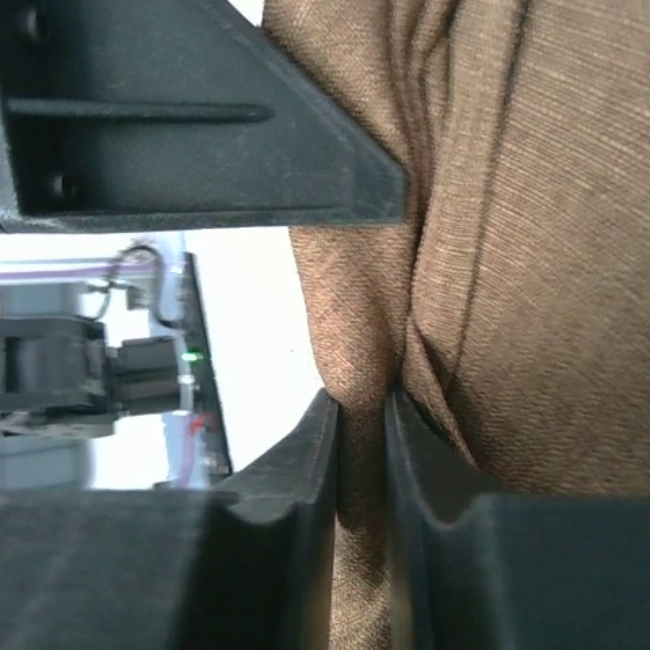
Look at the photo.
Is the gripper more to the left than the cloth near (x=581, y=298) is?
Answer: yes
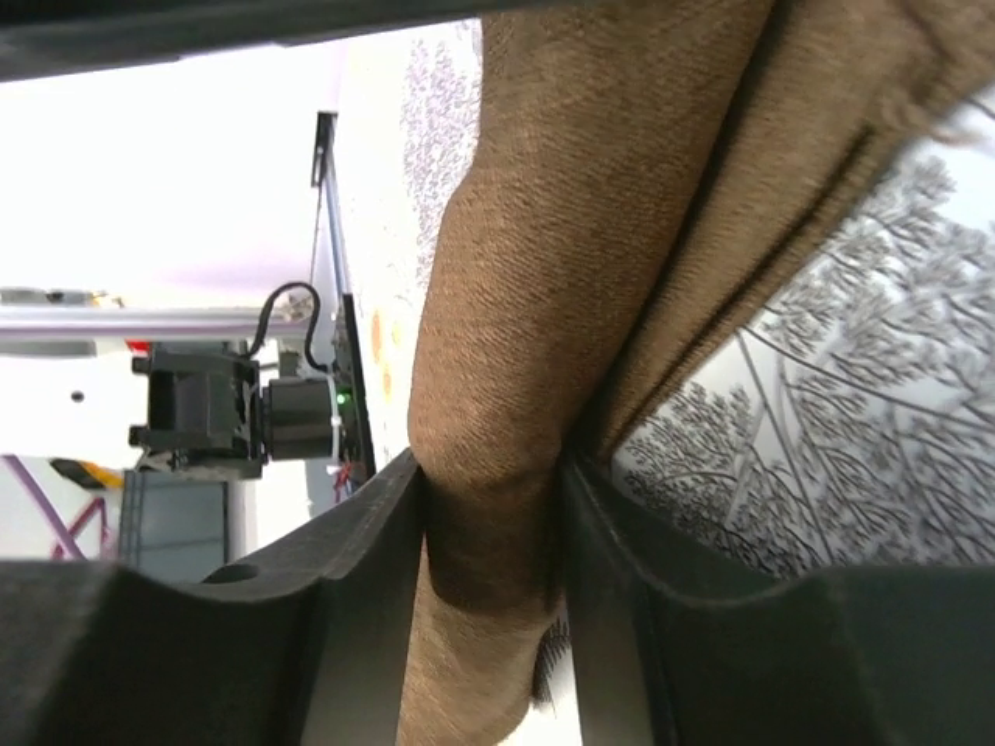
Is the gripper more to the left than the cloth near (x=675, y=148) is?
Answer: yes
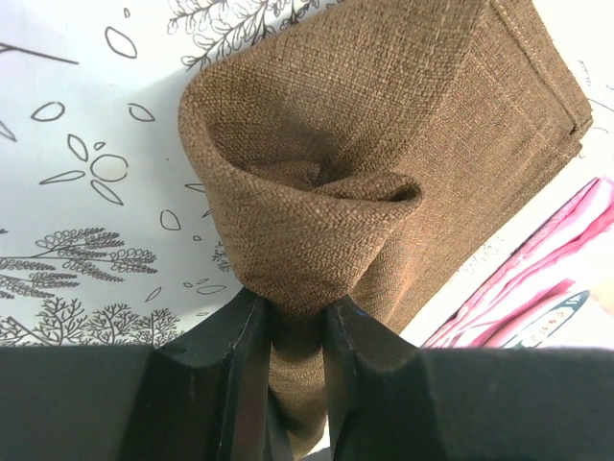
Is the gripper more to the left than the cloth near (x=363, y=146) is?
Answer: yes
